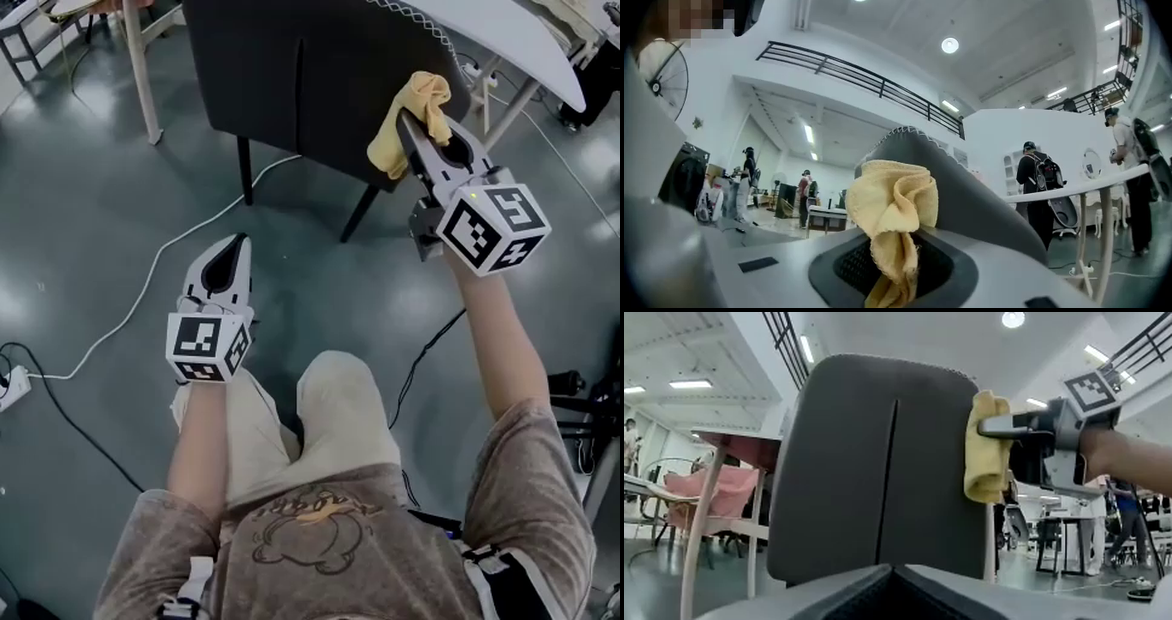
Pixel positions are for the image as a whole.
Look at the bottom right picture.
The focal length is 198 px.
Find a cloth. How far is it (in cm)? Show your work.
Location: (985, 446)
Edge pixels: (965, 446), (1010, 448)
Span in the image = √((1010 − 965)² + (448 − 446)²) = 45 px
Real span ≈ 6.6 cm
Depth = focal length × real span / span in the image = 198 × 6.6 / 45 = 29.0 cm
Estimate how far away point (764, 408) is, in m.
3.56
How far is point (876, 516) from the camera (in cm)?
30.0
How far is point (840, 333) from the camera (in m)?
5.38
